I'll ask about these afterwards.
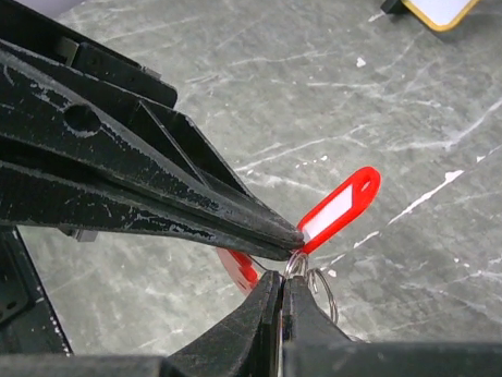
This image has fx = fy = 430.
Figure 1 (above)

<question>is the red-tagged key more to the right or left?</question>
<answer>right</answer>
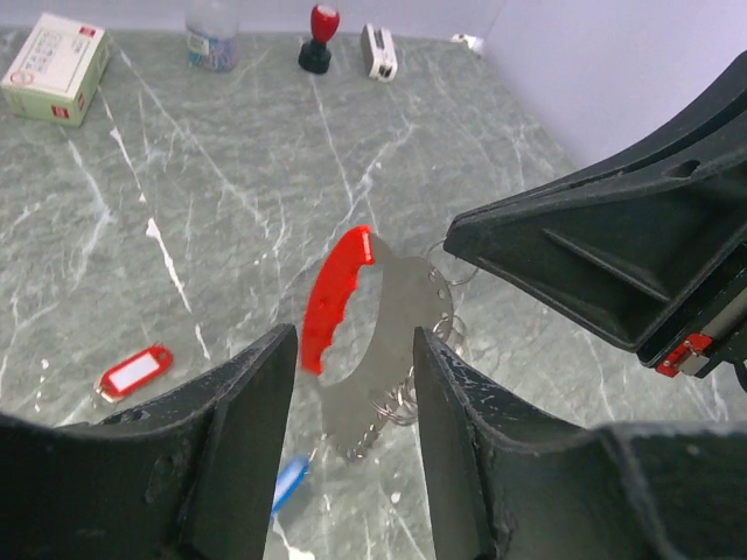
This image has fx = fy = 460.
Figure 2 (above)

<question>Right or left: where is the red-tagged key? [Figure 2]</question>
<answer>left</answer>
